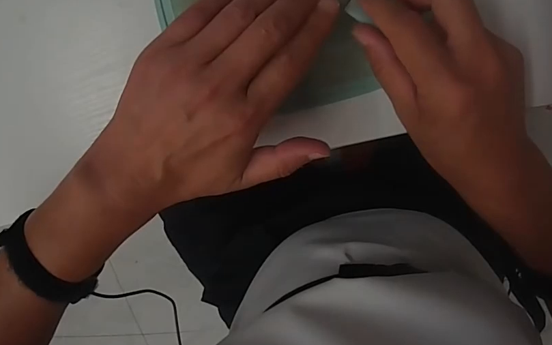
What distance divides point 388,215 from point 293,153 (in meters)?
0.19

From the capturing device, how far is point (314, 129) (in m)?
0.29

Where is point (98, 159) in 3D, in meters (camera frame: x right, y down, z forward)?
(-0.103, -0.008, 0.231)

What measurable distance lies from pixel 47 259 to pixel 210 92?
0.15m

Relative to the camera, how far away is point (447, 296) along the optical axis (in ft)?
0.86

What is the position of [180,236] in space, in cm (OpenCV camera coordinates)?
(-12.6, 8.5, 54.3)

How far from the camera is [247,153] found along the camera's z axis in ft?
0.78

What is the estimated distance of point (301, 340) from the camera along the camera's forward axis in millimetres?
264

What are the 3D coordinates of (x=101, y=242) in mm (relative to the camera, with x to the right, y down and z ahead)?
(-107, 42, 241)

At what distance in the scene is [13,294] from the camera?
0.23 m

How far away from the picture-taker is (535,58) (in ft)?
0.86

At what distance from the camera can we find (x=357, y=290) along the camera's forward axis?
279 millimetres

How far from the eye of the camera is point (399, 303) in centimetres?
25.9

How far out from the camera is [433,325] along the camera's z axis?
0.784 feet
